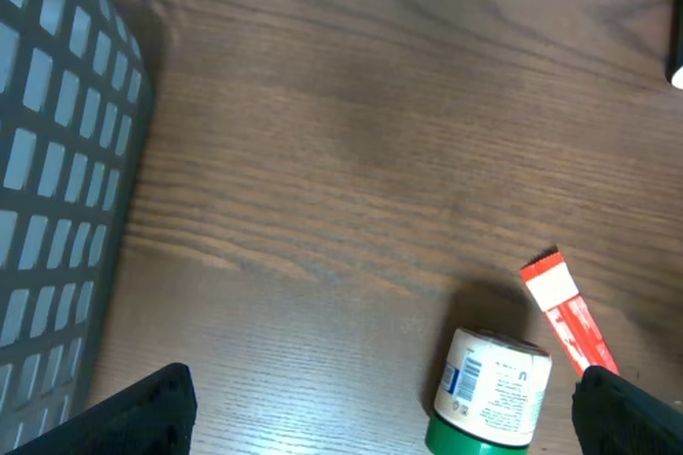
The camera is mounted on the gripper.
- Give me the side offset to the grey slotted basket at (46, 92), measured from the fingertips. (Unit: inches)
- 6.0 in to the left
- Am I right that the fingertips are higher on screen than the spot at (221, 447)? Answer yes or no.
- yes
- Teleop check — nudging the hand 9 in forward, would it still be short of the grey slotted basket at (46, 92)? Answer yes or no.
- no
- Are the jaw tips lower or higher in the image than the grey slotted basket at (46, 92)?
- lower
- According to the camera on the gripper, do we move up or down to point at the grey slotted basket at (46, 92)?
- up
